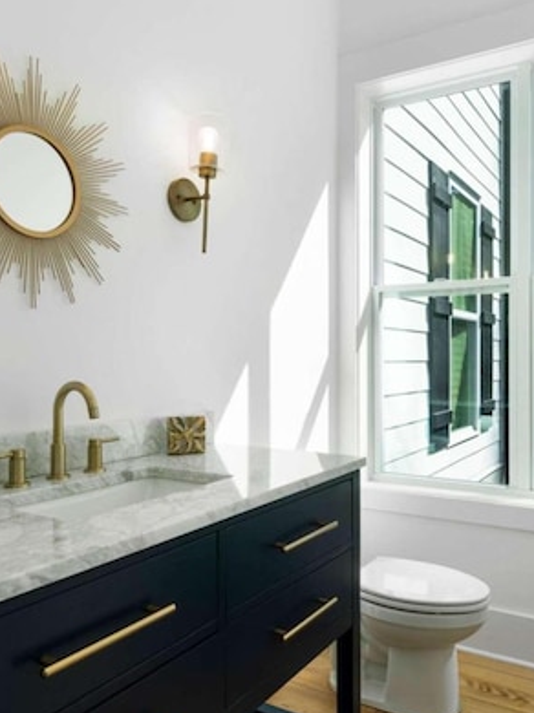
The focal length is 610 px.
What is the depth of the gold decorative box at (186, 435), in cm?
195.4
